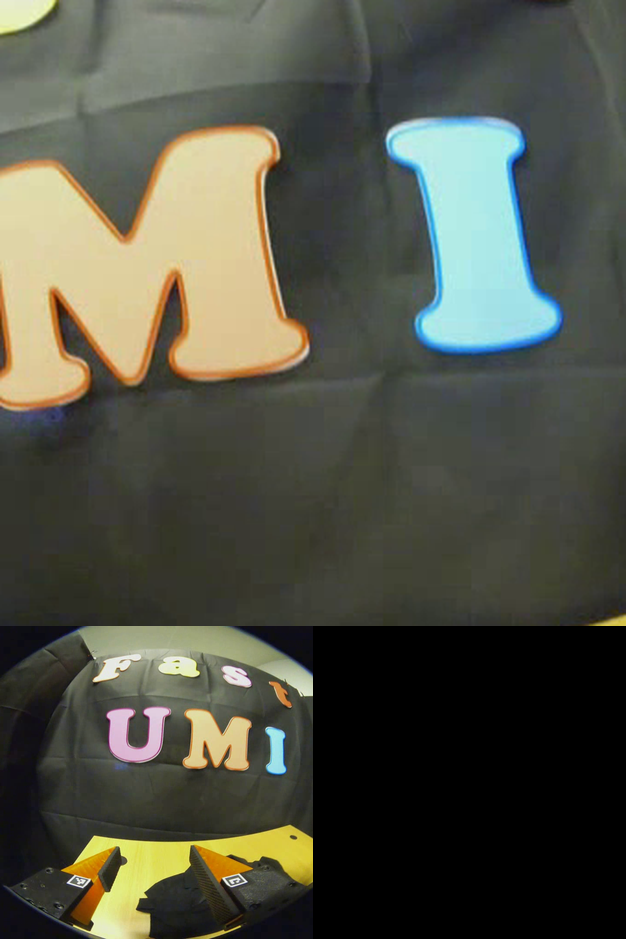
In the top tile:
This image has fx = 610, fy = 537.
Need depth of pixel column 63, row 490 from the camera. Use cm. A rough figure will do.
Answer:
About 62 cm.
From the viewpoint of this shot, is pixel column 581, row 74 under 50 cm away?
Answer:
No.
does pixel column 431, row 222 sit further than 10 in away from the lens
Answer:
Yes.
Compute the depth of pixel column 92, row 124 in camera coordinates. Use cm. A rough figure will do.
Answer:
68 cm from the camera.
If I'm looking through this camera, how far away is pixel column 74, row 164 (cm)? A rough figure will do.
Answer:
67 cm.
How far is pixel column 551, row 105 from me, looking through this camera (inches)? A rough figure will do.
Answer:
About 27 in from the camera.
